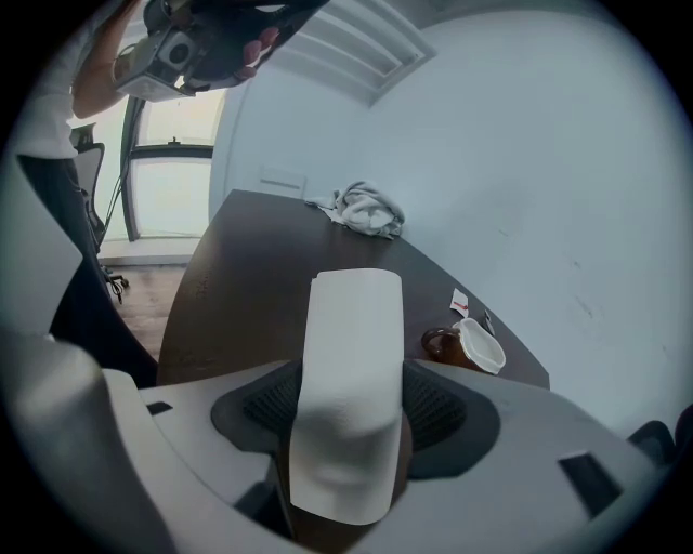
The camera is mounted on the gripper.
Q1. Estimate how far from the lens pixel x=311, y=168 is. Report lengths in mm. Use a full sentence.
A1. Pixel x=311, y=168 has a depth from the camera of 1311 mm.

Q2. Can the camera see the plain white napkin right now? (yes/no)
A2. yes

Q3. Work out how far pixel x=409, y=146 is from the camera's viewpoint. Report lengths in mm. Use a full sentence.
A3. Looking through the camera, pixel x=409, y=146 is about 807 mm away.

